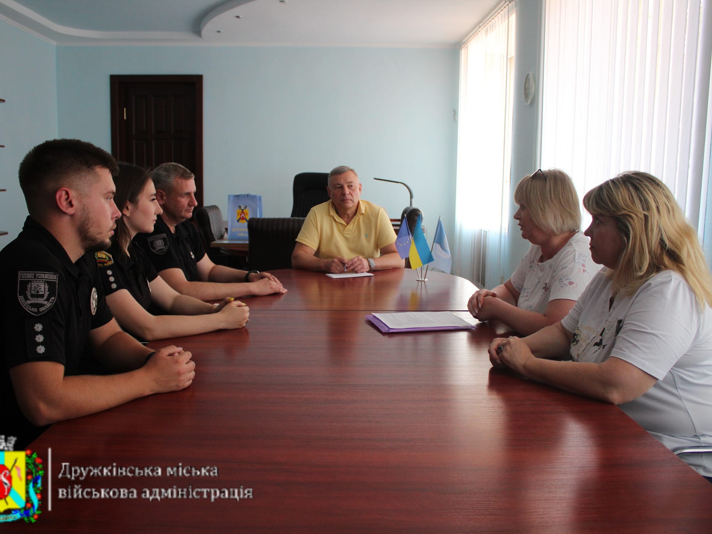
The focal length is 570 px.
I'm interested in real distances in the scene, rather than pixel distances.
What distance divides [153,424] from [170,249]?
5.01 feet

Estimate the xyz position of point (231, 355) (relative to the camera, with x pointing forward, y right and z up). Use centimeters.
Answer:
(150, -33, -23)

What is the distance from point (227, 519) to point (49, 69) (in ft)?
24.4

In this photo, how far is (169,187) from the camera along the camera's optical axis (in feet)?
8.43

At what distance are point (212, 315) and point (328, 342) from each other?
0.40 m

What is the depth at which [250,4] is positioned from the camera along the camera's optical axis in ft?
17.6

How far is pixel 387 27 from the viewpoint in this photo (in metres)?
6.12

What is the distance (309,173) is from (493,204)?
1.88 meters

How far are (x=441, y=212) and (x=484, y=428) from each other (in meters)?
6.28

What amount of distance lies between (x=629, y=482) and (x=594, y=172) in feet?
9.89

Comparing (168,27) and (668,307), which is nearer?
(668,307)

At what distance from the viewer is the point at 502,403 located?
1203mm

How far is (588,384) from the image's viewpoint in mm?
1223

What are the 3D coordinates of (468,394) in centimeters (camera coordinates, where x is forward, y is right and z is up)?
(125, 24, -28)

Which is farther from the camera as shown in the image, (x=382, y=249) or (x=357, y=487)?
(x=382, y=249)

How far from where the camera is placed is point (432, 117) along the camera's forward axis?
7047mm

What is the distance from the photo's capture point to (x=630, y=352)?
1210mm

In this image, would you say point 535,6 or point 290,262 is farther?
point 535,6

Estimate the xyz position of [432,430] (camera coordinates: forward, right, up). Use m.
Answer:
(1.05, 0.14, -0.30)

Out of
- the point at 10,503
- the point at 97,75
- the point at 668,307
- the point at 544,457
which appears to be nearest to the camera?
the point at 10,503

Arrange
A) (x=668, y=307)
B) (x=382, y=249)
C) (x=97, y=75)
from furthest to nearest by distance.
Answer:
(x=97, y=75) > (x=382, y=249) > (x=668, y=307)

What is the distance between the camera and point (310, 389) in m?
1.25

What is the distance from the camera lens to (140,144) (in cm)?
709
